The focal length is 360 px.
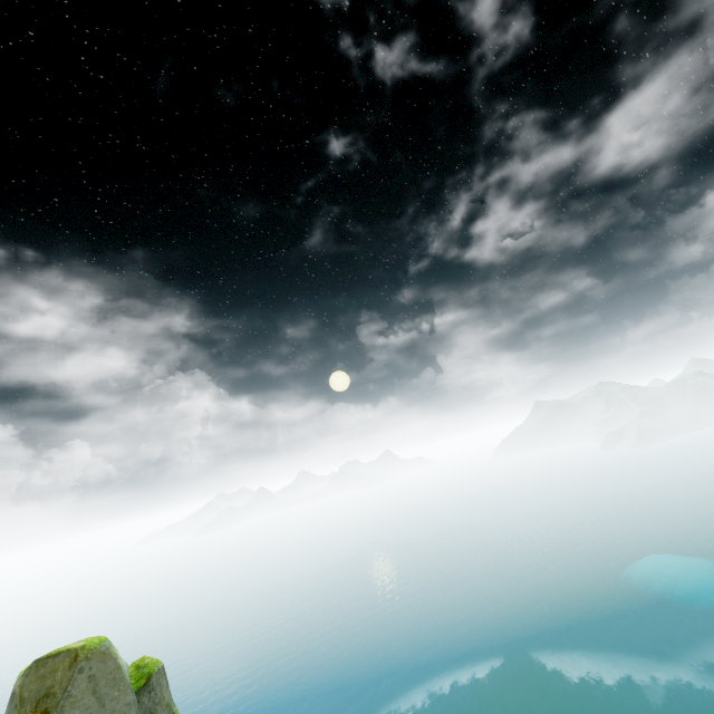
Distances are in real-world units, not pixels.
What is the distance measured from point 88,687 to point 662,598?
9732cm

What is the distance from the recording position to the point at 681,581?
69.2 m

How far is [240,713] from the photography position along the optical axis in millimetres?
75438

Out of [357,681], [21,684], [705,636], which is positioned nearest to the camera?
[21,684]

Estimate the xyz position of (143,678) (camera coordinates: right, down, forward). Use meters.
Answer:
(-6.18, 9.31, 10.33)

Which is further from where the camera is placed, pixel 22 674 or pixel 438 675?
pixel 438 675

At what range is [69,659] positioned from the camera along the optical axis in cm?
928

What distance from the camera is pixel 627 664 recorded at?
198 feet

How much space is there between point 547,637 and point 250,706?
64.9 metres

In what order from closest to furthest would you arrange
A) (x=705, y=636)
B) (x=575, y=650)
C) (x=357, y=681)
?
(x=705, y=636) < (x=575, y=650) < (x=357, y=681)

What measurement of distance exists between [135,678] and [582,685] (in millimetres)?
80533

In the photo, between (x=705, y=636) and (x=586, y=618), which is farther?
(x=586, y=618)

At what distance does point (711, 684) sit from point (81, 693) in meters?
85.3

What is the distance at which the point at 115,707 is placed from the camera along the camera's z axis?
9.25m

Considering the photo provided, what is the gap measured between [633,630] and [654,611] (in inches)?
220

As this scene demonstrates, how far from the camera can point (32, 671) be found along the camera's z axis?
9.05 meters

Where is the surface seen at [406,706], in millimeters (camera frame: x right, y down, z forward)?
(8830, 62210, 63500)

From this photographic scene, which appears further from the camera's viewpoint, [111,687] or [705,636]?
[705,636]

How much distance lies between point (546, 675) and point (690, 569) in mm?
36623

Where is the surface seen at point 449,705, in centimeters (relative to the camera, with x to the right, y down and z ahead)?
(1606, 6082, 6228)

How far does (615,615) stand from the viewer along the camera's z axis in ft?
249

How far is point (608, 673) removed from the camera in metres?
60.2

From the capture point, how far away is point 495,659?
69.4 metres
